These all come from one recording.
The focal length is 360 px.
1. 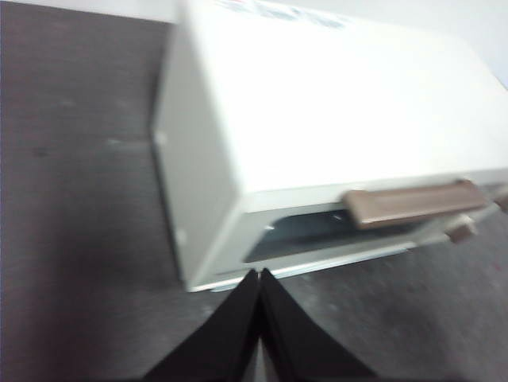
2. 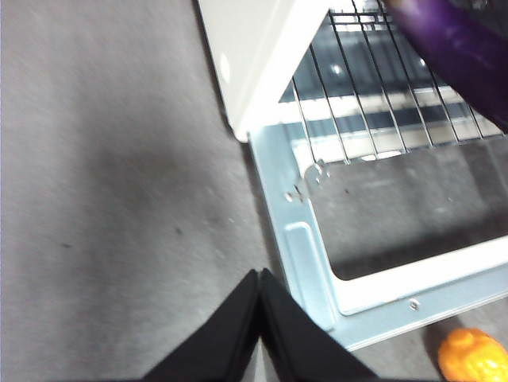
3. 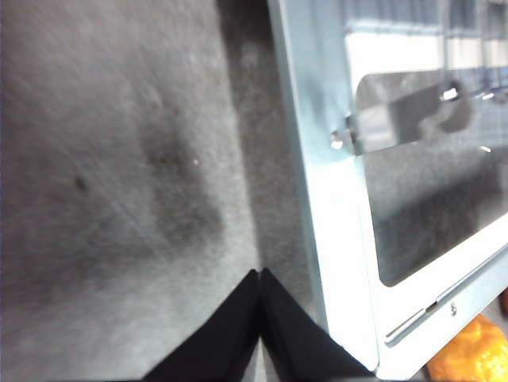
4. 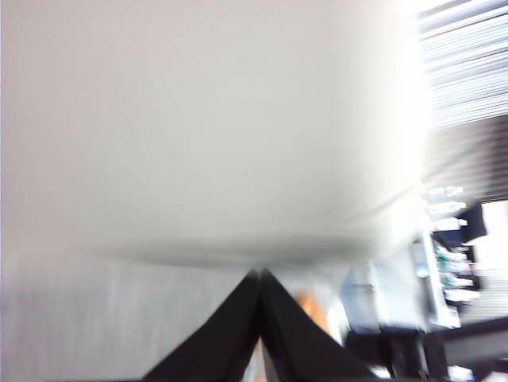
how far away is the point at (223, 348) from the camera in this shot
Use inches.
3.0
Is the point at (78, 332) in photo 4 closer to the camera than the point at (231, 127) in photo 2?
Yes.
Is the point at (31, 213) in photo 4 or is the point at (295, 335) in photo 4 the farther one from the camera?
point at (31, 213) in photo 4
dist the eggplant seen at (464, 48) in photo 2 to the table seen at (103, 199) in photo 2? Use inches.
11.2
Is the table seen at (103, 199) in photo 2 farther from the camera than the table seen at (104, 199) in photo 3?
Yes.
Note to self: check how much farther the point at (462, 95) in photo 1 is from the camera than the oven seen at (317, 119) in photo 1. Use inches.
3.8
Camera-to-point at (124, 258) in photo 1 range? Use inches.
14.6
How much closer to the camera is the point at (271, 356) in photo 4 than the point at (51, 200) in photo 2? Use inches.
6.6
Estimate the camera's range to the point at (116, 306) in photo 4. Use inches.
9.9
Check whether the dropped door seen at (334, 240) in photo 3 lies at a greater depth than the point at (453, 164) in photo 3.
No.
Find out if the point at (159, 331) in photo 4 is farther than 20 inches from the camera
No.
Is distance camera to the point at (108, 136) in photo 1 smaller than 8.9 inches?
No.
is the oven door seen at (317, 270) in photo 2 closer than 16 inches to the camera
Yes.
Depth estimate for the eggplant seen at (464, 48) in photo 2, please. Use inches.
10.3
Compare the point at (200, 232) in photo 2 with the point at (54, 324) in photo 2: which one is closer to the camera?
point at (54, 324) in photo 2
